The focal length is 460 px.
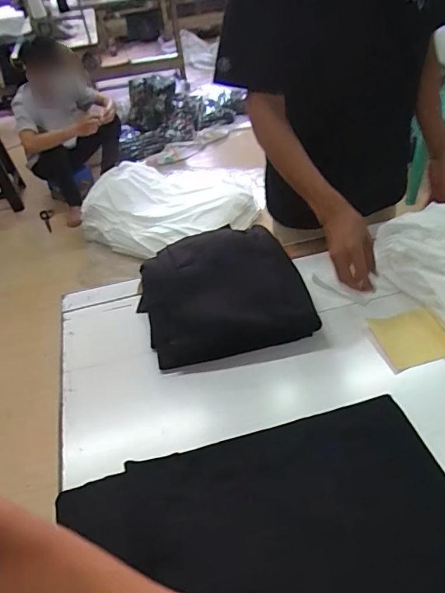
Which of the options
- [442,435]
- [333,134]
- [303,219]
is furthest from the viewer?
[303,219]

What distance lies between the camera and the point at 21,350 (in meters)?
1.856

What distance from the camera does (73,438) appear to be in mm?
700

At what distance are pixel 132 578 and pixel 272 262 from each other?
1.873ft

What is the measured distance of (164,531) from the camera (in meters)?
0.586

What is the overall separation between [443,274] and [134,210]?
1690mm

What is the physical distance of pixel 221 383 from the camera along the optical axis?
0.738 meters

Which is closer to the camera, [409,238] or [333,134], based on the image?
[409,238]

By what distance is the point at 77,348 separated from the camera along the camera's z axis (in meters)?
0.821

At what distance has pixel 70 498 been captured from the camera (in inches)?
24.30

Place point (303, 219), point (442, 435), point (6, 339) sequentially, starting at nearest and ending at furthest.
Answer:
point (442, 435) → point (303, 219) → point (6, 339)

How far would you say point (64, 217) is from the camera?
2.523 metres

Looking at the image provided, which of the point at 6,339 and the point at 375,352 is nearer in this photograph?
the point at 375,352

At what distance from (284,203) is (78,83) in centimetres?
178.2

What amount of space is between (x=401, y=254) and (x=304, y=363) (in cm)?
26.8

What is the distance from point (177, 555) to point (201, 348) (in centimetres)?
30.7

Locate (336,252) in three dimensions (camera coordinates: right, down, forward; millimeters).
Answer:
(182, -70, 740)

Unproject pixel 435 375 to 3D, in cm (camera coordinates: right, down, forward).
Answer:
(32.2, 11.9, 70.3)

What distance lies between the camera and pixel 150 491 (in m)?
0.612

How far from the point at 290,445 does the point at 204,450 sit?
12.1cm

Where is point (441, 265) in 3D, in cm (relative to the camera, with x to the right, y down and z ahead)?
(36.6, -5.2, 77.4)

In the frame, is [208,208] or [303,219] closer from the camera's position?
[303,219]

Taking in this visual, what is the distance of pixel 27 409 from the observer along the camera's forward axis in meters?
1.558
